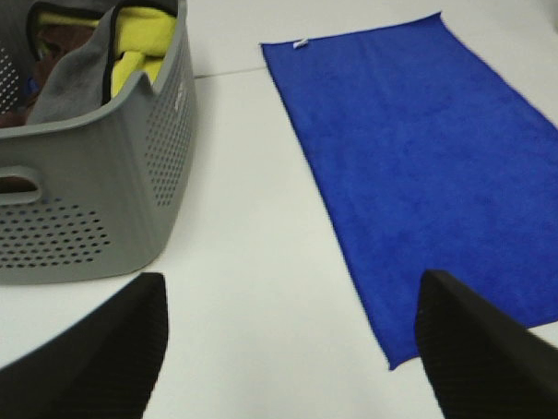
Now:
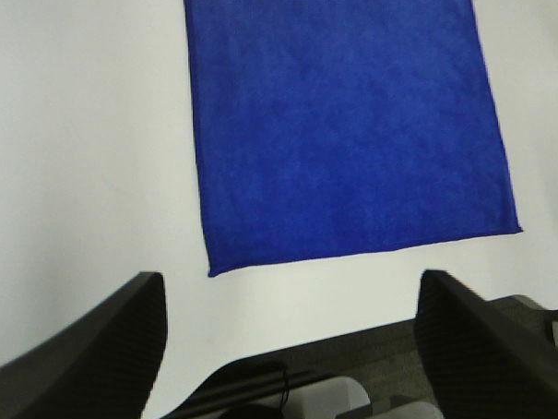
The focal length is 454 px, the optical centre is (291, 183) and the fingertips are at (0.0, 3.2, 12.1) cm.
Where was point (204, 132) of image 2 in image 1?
[354, 266]
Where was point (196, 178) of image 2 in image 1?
[359, 300]
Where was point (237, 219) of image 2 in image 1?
[399, 322]
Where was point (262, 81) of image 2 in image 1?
[386, 222]
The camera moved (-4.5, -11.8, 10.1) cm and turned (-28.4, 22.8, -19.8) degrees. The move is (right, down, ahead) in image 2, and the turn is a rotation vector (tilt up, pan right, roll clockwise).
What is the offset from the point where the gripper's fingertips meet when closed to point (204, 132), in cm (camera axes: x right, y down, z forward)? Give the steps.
Same point in image 1: (354, 266)
Lens distortion: small
Corrected for the turn = (354, 266) rotated by (28.4, -22.8, 19.8) degrees = (177, 20)
Parallax in y = 20 - 132 = -112 px
Pixels from centre = 20 - 183 = -163 px
Depth = (focal length × move down - pixels from centre × move ahead) / parallax = (454 × (-11.8) - (-163) × 10.1) / (-112) = (-5357.2 - (-1646.3)) / (-112) = -3710.9 / (-112) = 33.1 cm
Right of the camera = (x - centre x) × depth / focal length = (204 - 291) × 33.1 / 454 = -6.3 cm
Down from the camera = (y - centre y) × depth / focal length = (132 - 183) × 33.1 / 454 = -3.7 cm
Offset = (right, down, depth) - fingertips = (-6.3, -3.7, 33.1) - (0.0, 3.2, 12.1) = (-6.3, -6.9, 21.0) cm
Between the fingers? no
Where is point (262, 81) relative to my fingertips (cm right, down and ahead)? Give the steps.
Same point in image 1: (386, 222)
Lens distortion: small
Corrected for the turn = (386, 222) rotated by (28.4, -22.8, 19.8) degrees = (225, -13)
Parallax in y = -13 - 81 = -94 px
Pixels from centre = -13 - 183 = -196 px
Depth = (focal length × move down - pixels from centre × move ahead) / parallax = (454 × (-11.8) - (-196) × 10.1) / (-94) = (-5357.2 - (-1979.6)) / (-94) = -3377.6 / (-94) = 35.9 cm
Right of the camera = (x - centre x) × depth / focal length = (262 - 291) × 35.9 / 454 = -2.3 cm
Down from the camera = (y - centre y) × depth / focal length = (81 - 183) × 35.9 / 454 = -8.1 cm
Offset = (right, down, depth) - fingertips = (-2.3, -8.1, 35.9) - (0.0, 3.2, 12.1) = (-2.3, -11.3, 23.8) cm
Between the fingers? no
